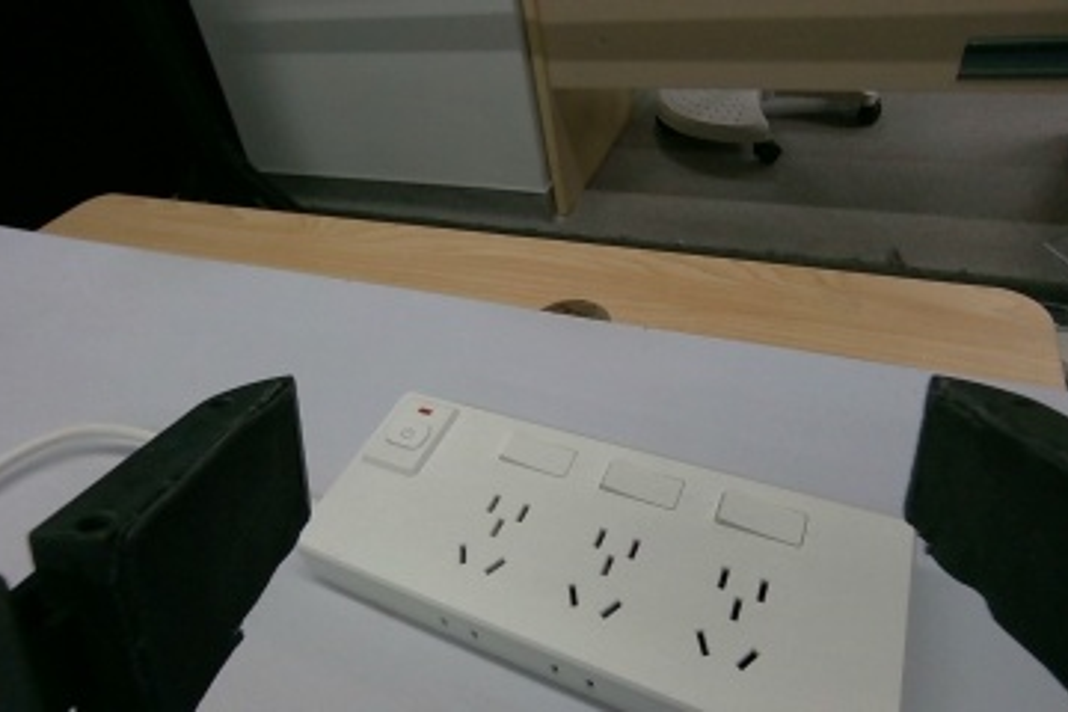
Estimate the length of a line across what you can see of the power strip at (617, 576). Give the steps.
Physical size ≈ 20.9 cm
Opposite edges: (324, 499), (903, 652)
Apparent size = √((903 − 324)² + (652 − 499)²) = 599 px
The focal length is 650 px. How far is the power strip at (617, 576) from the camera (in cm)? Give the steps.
Distance = focal length × physical size ÷ apparent size = 650 × 20.9 ÷ 599 = 22.7 cm
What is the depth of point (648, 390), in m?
0.31
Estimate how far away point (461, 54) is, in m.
1.42
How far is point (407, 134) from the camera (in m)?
1.63
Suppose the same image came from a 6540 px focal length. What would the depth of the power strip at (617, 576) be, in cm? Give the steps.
Distance = focal length × physical size ÷ apparent size = 6540 × 20.9 ÷ 599 = 228.2 cm
